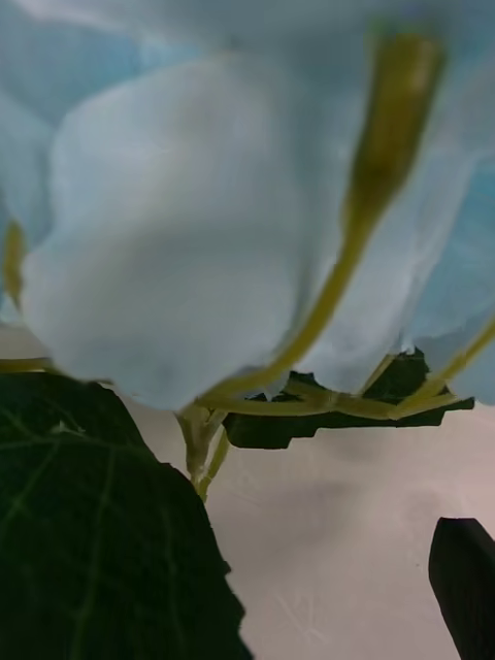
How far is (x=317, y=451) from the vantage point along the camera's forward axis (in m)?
0.116

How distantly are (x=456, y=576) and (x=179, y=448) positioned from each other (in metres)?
0.070

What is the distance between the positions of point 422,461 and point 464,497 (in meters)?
0.020

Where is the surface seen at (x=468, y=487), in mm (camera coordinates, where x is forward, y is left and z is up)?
(123, -70, -48)

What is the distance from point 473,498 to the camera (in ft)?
0.408

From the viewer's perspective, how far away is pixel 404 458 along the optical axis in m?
0.119

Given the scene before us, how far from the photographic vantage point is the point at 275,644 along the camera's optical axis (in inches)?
5.19

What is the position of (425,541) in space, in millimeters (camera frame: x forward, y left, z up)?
(127, -58, -67)

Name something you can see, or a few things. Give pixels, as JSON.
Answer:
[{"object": "bloom", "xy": [207, 206]}]

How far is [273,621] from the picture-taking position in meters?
0.129

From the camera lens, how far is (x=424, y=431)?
0.117m

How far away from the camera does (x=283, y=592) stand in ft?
0.416

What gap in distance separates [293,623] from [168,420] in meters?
0.082

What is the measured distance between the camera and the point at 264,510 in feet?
0.390

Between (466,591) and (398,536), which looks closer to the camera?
(466,591)

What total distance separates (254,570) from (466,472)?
0.071 m

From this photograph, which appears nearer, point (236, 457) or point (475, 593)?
point (475, 593)
